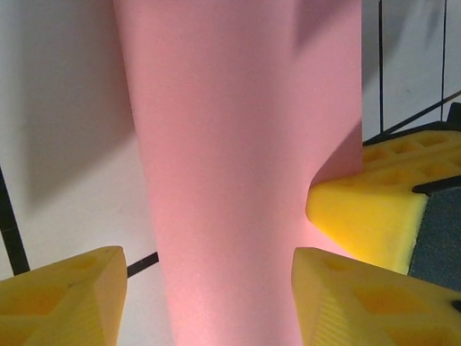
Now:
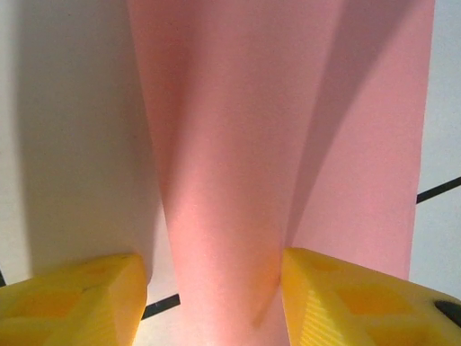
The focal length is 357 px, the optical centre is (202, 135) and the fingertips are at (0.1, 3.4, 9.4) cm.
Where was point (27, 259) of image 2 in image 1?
[42, 223]
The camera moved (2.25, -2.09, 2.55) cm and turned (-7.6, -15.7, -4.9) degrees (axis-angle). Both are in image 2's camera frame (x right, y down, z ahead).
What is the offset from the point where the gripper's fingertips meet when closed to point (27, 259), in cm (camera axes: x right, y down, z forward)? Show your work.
Match in image 1: (42, 223)
Lens distortion: small
Without the rotation = (42, 223) rotated by (7.6, 15.7, 4.9) degrees = (147, 160)
Shift in x = 147 - 27 = 120 px
Pixels from centre = 147 - 202 = -55 px
Depth = (focal length * move right - pixels from centre * move ahead) / shift = (357 * 2.25 - (-55) * 2.55) / 120 = (803.25 - (-140.25)) / 120 = 943.5 / 120 = 7.9 cm
Right of the camera = (x - centre x) * depth / focal length = (27 - 202) * 7.9 / 357 = -3.9 cm
Down from the camera = (y - centre y) * depth / focal length = (259 - 135) * 7.9 / 357 = 2.7 cm
From the fingertips = (right, down, depth) - fingertips = (-3.9, 2.7, 7.9) - (0.1, 3.4, 9.4) = (-4.0, -0.7, -1.5) cm
Between the fingers? maybe
